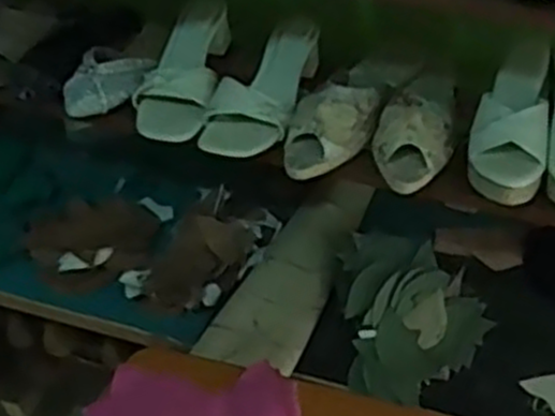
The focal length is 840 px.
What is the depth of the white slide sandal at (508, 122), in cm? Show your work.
Edge pixels: (517, 42), (509, 206)
Real size ≈ 18.4 cm
Size in pixels = √((517 − 509)² + (206 − 42)²) = 164 px
Depth = focal length × real size / size in pixels = 840 × 18.4 / 164 = 94.2 cm
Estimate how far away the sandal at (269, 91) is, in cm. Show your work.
Edge pixels: (296, 18), (228, 157)
Real size ≈ 18.5 cm
Size in pixels = √((296 − 228)² + (157 − 18)²) = 155 px
Depth = focal length × real size / size in pixels = 840 × 18.5 / 155 = 100.3 cm
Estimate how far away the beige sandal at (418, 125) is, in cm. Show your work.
Edge pixels: (416, 76), (415, 192)
Real size ≈ 13.4 cm
Size in pixels = √((416 − 415)² + (192 − 76)²) = 116 px
Depth = focal length × real size / size in pixels = 840 × 13.4 / 116 = 97.0 cm
